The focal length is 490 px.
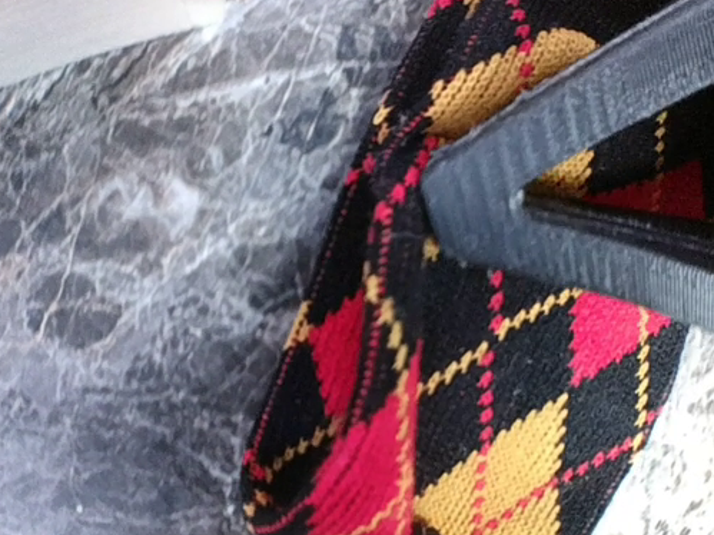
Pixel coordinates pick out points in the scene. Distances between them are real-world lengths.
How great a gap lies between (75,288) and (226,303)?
3.0 cm

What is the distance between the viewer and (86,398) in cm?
8.3

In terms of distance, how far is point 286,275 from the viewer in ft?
0.289

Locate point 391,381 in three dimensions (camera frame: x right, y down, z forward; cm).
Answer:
(0.5, 1.6, 6.9)

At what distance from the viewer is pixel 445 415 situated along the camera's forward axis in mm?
86

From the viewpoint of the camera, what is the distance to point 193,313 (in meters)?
0.086

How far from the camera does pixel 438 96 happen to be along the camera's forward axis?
3.14 inches

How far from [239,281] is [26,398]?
0.051 metres

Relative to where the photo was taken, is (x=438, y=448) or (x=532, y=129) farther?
(x=438, y=448)

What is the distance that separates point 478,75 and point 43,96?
8.2 cm

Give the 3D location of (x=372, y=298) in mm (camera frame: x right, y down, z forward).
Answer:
(2, 4, 71)

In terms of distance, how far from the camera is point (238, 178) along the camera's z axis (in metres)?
0.086

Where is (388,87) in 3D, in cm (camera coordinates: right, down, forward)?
(0.6, -3.4, 8.8)

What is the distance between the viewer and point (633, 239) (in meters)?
0.065

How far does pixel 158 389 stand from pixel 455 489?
5.9cm

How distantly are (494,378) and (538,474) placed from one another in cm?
2.4

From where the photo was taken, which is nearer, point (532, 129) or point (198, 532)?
point (532, 129)

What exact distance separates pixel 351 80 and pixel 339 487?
0.070 metres

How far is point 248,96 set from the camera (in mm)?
85

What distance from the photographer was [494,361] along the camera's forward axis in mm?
88
